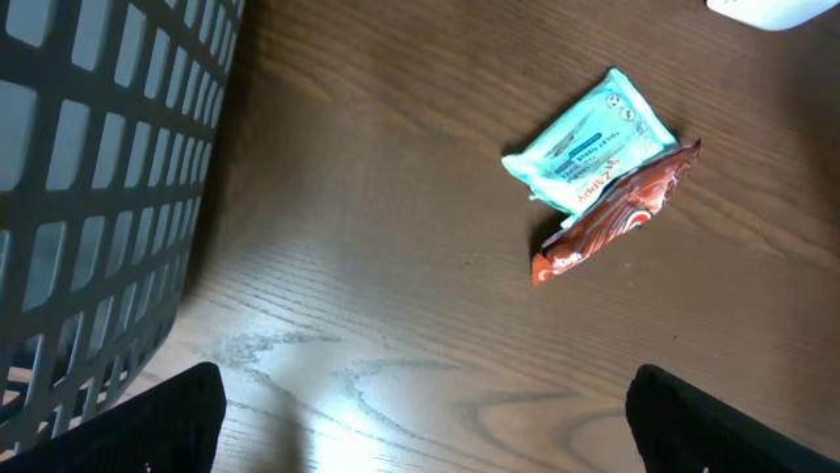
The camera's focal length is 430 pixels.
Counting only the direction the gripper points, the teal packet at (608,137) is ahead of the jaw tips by 26.9 cm.
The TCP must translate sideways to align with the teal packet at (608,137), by 14.8 cm right.
